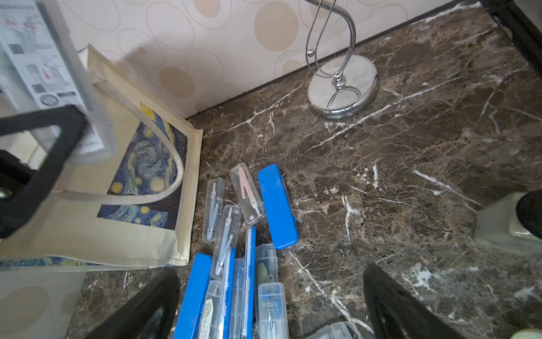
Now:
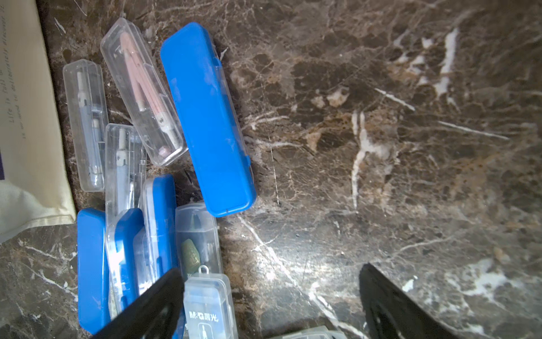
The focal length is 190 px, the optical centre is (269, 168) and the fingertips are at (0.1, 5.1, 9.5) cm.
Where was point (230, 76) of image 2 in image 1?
[286, 183]
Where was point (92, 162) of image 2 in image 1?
[210, 225]
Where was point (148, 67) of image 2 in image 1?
[249, 180]
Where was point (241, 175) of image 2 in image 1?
[292, 226]
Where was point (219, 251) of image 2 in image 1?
[277, 272]
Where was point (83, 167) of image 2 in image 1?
[204, 228]
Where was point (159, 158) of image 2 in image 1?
[249, 220]
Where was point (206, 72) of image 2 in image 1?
[277, 181]
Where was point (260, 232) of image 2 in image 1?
[301, 260]
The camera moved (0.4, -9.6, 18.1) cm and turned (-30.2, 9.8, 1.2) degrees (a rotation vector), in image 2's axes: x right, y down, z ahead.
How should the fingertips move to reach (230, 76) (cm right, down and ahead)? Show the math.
Same point in image 1: (286, 183)
Lens distortion: small
Corrected for the turn = (286, 183) rotated by (30.2, -9.8, -1.2) degrees = (252, 76)
Parallax in x = 252 - 230 = 22 px
Pixels from centre = 252 - 269 = -17 px
Depth = (focal length * move right - pixels from centre * move ahead) / parallax = (190 * 0.4 - (-17) * 18.1) / 22 = (76 - (-307.7)) / 22 = 383.7 / 22 = 17.4 cm
Right of the camera ~ -3.6 cm
Down from the camera ~ -7.9 cm
Offset = (right, down, depth) - fingertips = (-3.6, -7.9, 17.4) - (0.1, 5.1, 9.5) = (-3.7, -13.0, 7.9) cm
Between the fingers? no
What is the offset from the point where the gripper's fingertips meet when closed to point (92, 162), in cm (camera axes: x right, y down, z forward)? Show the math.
Same point in image 1: (210, 225)
Lens distortion: small
Corrected for the turn = (210, 225) rotated by (30.2, -9.8, -1.2) degrees = (173, 124)
Parallax in x = 173 - 92 = 81 px
Pixels from centre = 173 - 269 = -96 px
Depth = (focal length * move right - pixels from centre * move ahead) / parallax = (190 * 0.4 - (-96) * 18.1) / 81 = (76 - (-1737.6)) / 81 = 1813.6 / 81 = 22.4 cm
Right of the camera ~ -21.0 cm
Down from the camera ~ -0.6 cm
Offset = (right, down, depth) - fingertips = (-21.0, -0.6, 22.4) - (0.1, 5.1, 9.5) = (-21.1, -5.7, 12.9) cm
Between the fingers? no
